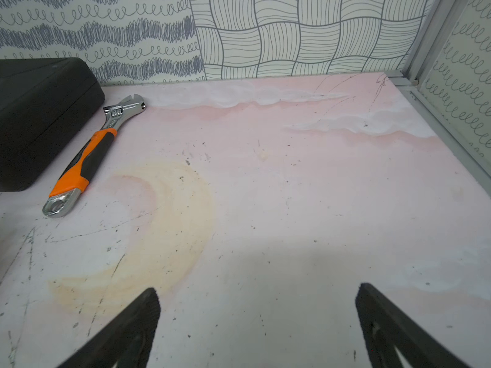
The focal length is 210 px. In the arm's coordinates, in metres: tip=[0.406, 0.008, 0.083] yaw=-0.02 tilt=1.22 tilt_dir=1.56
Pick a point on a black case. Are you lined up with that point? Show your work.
Black case: at (29, 100)
Where the gripper would land if lowered vertically: (259, 328)
Gap right in the image: about -0.254 m
Gap up in the image: about 0.188 m
Image right, in the arm's axes = (cos(yaw), sin(yaw)) = (cos(-0.02), sin(-0.02)) = (1.000, -0.020)
Image up, in the arm's axes = (-sin(yaw), cos(yaw)) = (0.020, 1.000)
Move = gap right * image right + gap up * image up = -0.254 * (1.000, -0.020) + 0.188 * (0.020, 1.000) = (-0.250, 0.193) m
New position = tip + move = (0.406, 0.008) + (-0.250, 0.193) = (0.156, 0.201) m
Distance to move = sqrt((-0.250)^2 + 0.193^2) = 0.316 m
Lined up (within 0.02 m)? 0.316 >= 0.02, so no
